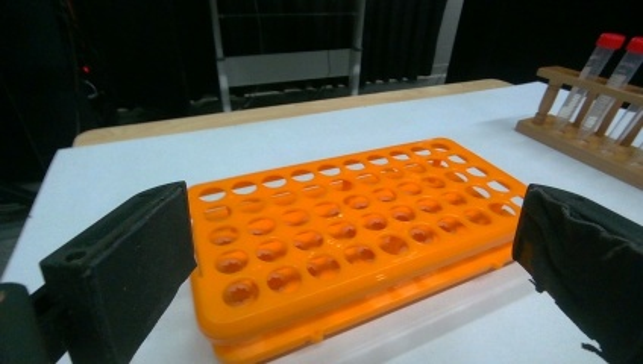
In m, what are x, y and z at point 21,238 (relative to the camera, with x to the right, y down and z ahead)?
(-0.232, 0.043, 0.254)

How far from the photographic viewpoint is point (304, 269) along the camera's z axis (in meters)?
0.18

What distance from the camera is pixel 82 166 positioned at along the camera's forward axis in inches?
13.43

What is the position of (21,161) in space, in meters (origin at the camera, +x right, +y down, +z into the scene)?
(-1.040, -0.074, 1.135)

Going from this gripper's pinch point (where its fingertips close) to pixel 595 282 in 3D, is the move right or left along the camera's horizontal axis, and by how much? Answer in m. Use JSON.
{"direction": "right", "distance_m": 0.045}

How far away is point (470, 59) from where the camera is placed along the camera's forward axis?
4.690 ft

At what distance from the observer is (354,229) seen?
209 mm

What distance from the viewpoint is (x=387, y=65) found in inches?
96.45

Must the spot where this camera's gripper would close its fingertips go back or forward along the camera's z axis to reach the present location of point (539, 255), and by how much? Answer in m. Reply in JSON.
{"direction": "back", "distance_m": 0.034}

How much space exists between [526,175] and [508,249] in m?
0.17

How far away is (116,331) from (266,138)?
1.180 ft

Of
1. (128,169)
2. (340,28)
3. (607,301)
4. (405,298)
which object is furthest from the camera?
(340,28)

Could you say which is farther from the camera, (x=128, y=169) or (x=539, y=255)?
(x=128, y=169)

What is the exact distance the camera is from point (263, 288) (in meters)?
0.17

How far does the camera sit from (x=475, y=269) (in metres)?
0.22

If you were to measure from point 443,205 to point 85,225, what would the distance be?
28.3 centimetres

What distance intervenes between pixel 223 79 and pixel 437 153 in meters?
1.54

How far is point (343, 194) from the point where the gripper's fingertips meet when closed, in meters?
0.12

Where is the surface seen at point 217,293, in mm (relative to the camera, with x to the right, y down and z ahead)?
(-52, 55, 164)

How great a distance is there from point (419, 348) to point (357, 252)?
6.6 centimetres

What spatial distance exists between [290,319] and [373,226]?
85 millimetres

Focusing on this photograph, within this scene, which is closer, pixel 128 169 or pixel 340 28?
pixel 128 169

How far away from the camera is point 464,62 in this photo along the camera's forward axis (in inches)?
57.89

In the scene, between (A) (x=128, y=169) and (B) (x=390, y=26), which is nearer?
(A) (x=128, y=169)

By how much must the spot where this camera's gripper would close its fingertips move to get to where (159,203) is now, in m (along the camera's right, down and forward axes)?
(-0.047, -0.003, -0.038)

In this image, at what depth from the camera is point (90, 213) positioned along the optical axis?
0.28 metres

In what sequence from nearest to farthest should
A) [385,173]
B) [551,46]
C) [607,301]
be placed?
1. [607,301]
2. [385,173]
3. [551,46]
